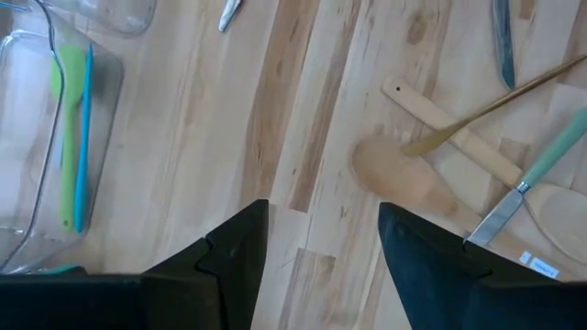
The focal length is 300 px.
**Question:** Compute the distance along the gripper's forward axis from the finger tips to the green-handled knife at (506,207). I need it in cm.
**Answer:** 18cm.

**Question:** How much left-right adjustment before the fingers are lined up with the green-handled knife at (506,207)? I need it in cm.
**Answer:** 21cm right.

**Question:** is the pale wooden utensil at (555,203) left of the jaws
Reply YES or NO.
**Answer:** NO.

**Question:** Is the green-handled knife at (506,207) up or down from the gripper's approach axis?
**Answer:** Down.

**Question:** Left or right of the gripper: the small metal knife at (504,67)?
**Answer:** Right.

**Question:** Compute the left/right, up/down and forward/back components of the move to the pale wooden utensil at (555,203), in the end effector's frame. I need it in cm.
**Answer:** 26cm right, 9cm down and 18cm forward.

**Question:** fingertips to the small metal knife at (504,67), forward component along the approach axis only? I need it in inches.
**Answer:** 9in.

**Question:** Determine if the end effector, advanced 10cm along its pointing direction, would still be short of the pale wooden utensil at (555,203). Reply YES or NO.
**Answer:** YES.

